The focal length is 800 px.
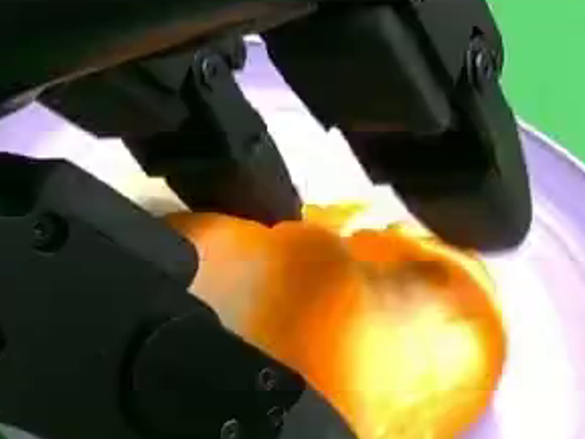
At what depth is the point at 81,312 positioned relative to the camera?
3.60 inches

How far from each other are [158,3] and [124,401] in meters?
0.05

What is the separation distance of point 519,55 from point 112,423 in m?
0.33

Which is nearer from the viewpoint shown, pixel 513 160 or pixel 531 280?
pixel 513 160

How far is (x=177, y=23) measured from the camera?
0.07 metres

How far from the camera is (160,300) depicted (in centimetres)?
9.8

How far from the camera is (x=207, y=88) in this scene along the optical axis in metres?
0.15

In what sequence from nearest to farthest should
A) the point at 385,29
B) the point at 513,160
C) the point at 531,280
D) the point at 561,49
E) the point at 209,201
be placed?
the point at 385,29
the point at 513,160
the point at 209,201
the point at 531,280
the point at 561,49

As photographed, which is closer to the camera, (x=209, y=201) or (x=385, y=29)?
(x=385, y=29)

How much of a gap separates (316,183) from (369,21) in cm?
13.8

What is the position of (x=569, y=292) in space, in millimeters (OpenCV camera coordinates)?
(81, 22, 228)

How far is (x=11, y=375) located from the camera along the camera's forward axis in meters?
0.09

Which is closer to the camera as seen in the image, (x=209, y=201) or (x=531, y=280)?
(x=209, y=201)

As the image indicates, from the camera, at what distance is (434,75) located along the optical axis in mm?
126

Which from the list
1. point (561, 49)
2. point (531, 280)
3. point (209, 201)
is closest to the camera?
point (209, 201)

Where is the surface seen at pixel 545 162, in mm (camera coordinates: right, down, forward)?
(83, -19, 253)

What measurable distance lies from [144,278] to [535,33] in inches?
14.09

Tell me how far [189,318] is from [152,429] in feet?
0.04

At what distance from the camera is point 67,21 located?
0.219 ft

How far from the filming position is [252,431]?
0.11 metres

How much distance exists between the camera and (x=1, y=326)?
85 mm

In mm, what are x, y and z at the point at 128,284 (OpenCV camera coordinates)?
(-19, 7, 95)

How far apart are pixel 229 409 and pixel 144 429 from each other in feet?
0.04
